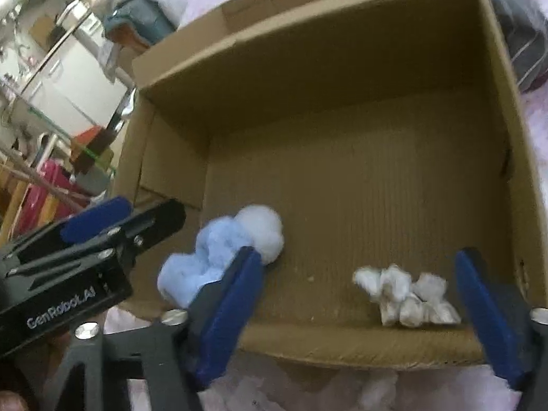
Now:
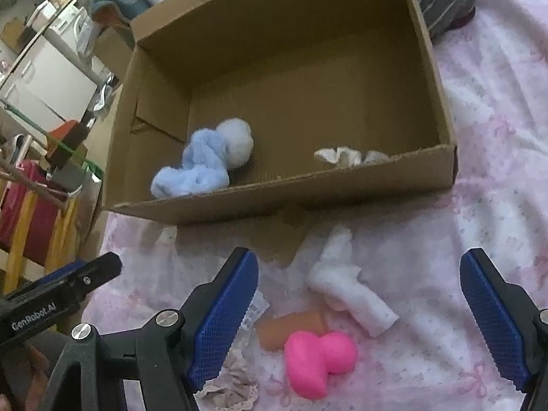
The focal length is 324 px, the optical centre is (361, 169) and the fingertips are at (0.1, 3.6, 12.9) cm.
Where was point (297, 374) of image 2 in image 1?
out of view
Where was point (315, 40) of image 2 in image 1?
[363, 99]
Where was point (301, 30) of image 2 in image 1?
[345, 88]
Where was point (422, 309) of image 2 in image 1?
out of view
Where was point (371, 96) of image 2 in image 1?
[431, 189]
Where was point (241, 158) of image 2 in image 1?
[267, 259]
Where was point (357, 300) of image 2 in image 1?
out of view
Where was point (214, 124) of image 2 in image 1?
[236, 210]
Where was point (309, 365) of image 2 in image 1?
out of view
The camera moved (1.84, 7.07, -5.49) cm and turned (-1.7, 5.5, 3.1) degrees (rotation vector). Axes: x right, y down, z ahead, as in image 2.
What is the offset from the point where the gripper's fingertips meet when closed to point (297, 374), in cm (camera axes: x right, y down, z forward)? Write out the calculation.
Same point in image 1: out of view, so can't triangulate
Depth by eye ≈ 15.3 cm
Right of the camera ≈ -3.6 cm
Down from the camera ≈ 11.5 cm
From the fingertips = (right, down, depth) - fingertips = (-3.6, 11.5, 15.3) - (0.1, 3.6, 12.9) = (-3.7, 7.9, 2.4) cm
Would the fingertips close on that exact spot? no
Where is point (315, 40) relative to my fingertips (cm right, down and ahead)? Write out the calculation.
Same point in image 1: (363, 99)
Lens distortion: too large to triangulate
Depth by eye ≈ 31.4 cm
Right of the camera ≈ -4.7 cm
Down from the camera ≈ -13.4 cm
From the fingertips = (right, down, depth) - fingertips = (-4.7, -13.4, 31.4) - (0.1, 3.6, 12.9) = (-4.8, -17.0, 18.5) cm
Would the fingertips close on that exact spot? no
